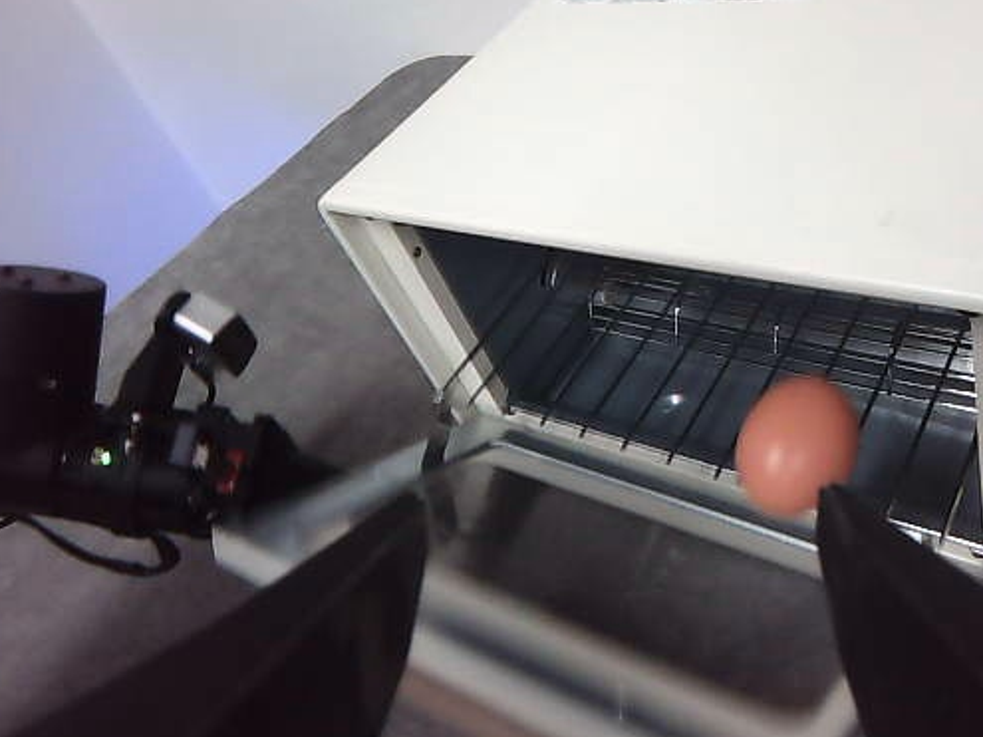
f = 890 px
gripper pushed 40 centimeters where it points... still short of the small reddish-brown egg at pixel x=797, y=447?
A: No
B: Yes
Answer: A
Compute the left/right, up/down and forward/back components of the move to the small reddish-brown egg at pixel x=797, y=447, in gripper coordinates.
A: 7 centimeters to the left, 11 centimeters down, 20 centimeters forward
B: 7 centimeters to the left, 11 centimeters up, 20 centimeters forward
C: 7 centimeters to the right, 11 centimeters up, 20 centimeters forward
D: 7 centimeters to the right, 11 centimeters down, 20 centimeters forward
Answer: D
